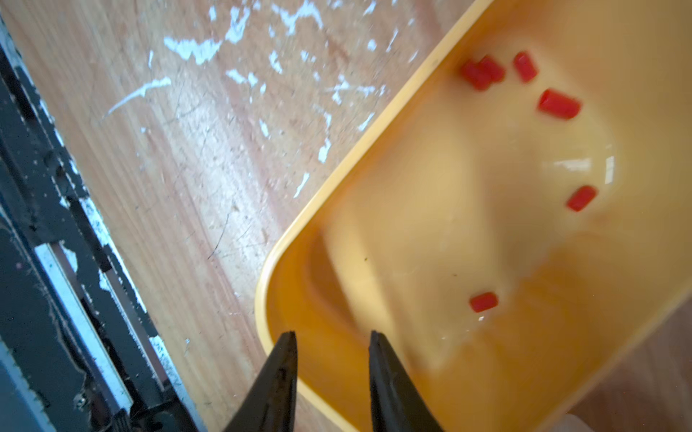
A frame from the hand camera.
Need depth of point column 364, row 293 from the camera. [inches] It's 7.4 inches away.
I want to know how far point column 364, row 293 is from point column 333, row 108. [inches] Approximately 5.1 inches.
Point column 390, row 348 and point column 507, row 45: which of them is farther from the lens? It's point column 507, row 45.
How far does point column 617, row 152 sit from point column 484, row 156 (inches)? That's roughly 3.5 inches.
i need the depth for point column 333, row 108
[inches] Roughly 6.8 inches from the viewpoint.
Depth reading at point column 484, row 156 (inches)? The depth is 6.9 inches.
